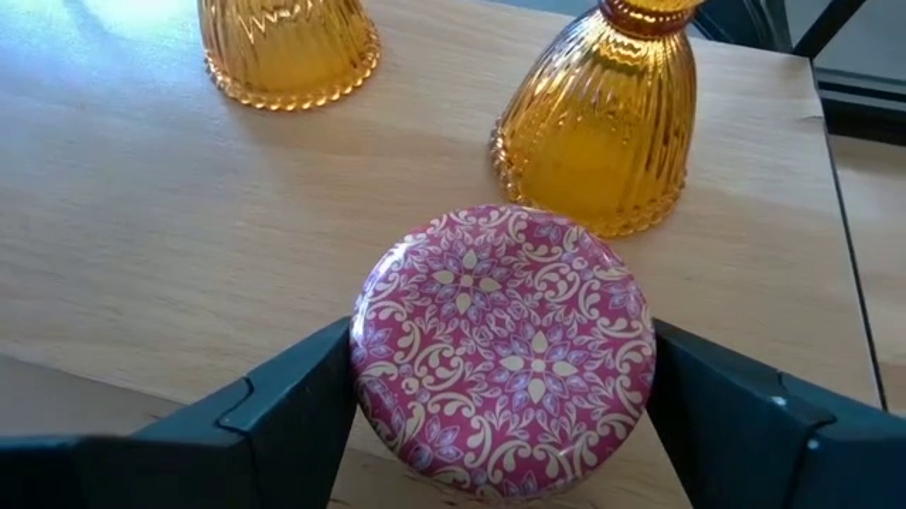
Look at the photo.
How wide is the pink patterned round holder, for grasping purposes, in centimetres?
5.7 centimetres
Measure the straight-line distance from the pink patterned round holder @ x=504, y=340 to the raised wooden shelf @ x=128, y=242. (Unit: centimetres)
13.0 centimetres
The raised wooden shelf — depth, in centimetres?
14.4 centimetres
